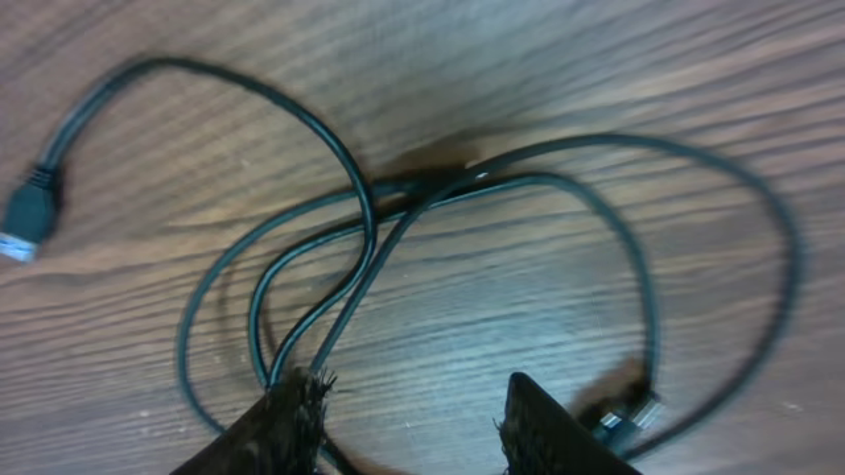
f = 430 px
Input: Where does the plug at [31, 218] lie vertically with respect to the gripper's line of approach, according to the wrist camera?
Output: Up 0.004 m.
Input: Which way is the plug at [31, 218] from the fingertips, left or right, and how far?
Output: Left 0.163 m.
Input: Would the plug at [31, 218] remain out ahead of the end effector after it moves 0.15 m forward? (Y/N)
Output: N.
